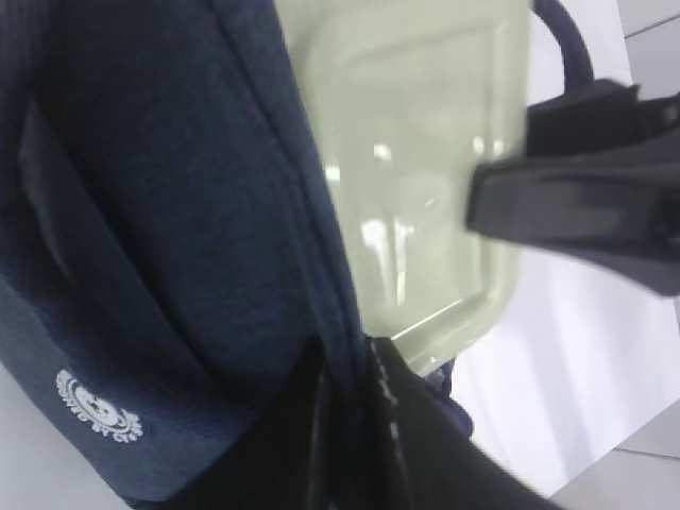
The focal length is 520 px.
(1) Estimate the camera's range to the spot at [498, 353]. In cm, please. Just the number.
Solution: 35.6
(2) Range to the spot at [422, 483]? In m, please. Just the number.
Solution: 0.065
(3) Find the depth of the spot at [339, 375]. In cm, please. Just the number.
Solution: 9.5
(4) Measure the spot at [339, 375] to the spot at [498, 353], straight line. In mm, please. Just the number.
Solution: 286
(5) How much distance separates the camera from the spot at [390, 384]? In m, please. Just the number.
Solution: 0.091
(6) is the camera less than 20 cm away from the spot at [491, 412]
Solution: no
